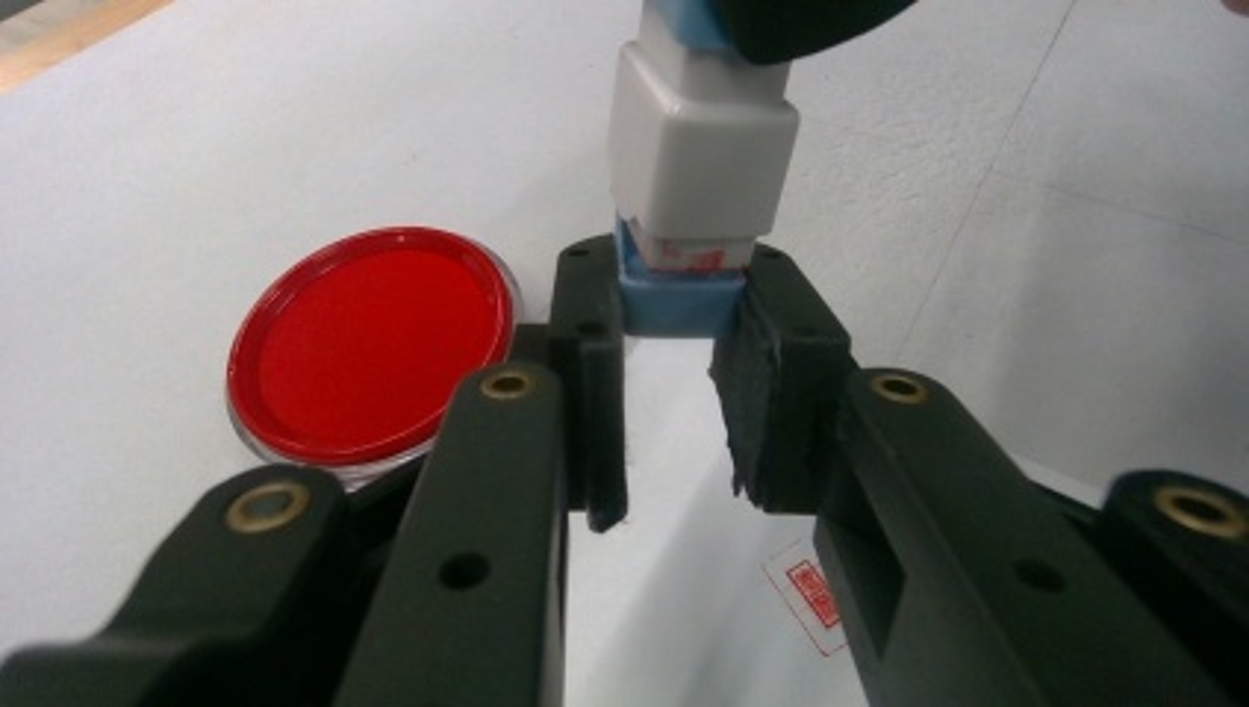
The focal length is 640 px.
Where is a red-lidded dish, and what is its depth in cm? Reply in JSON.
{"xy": [366, 346], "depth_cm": 17.0}
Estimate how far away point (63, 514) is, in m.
0.164
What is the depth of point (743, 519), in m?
0.146
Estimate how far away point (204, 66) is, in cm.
28.8
